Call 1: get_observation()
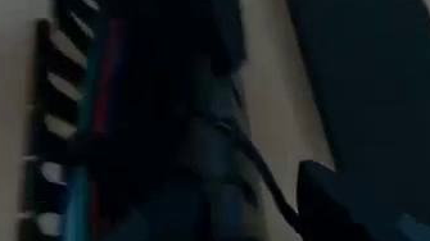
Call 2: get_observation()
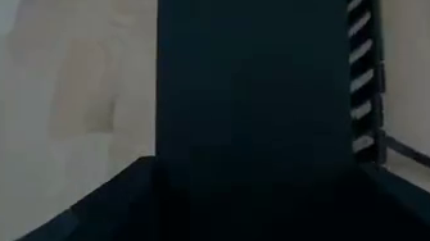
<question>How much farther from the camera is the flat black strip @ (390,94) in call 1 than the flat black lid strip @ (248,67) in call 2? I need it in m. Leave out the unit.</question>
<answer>0.049</answer>
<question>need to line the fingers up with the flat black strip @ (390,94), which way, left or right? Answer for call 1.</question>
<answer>right</answer>
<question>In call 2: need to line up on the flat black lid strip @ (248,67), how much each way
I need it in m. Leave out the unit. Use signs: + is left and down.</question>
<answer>0.002, -0.027</answer>
